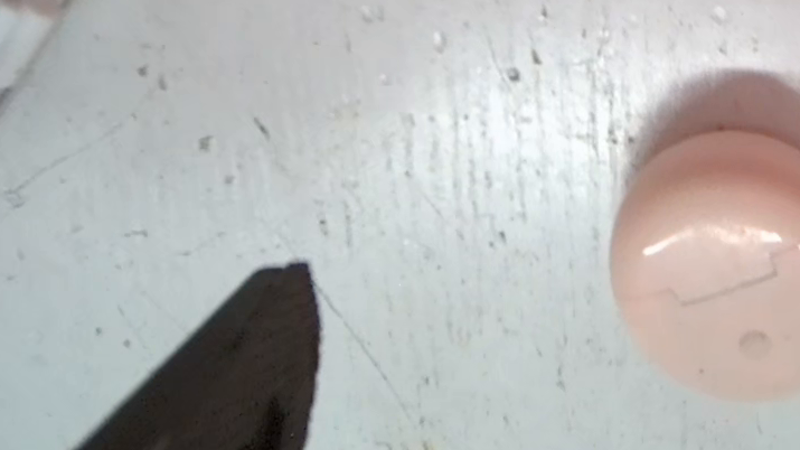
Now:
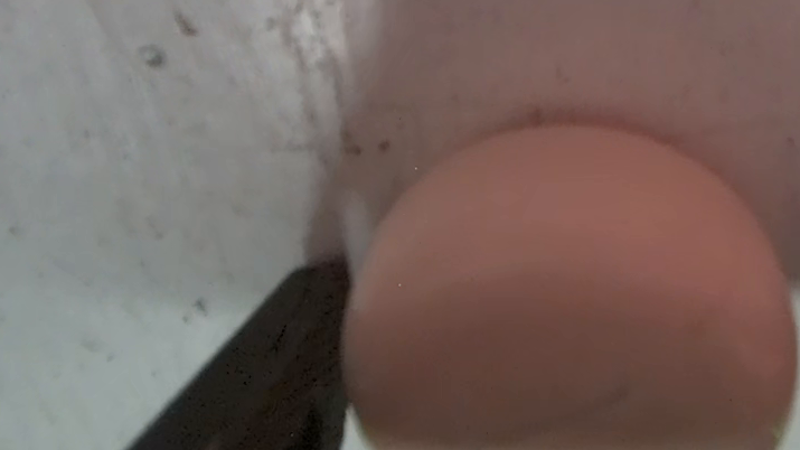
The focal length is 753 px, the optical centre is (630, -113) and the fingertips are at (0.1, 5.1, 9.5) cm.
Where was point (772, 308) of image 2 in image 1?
out of view
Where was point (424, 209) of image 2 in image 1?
[650, 175]
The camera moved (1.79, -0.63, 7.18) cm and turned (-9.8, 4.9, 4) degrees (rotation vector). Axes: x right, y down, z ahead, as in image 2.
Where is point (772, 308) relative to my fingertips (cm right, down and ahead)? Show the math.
Same point in image 1: out of view, so can't triangulate
Depth by eye ~ 7.7 cm
Right of the camera ~ 1.5 cm
Down from the camera ~ 4.0 cm
From the fingertips = (right, down, depth) - fingertips = (1.5, 4.0, 7.7) - (0.1, 5.1, 9.5) = (1.4, -1.1, -1.8) cm
Between the fingers? maybe
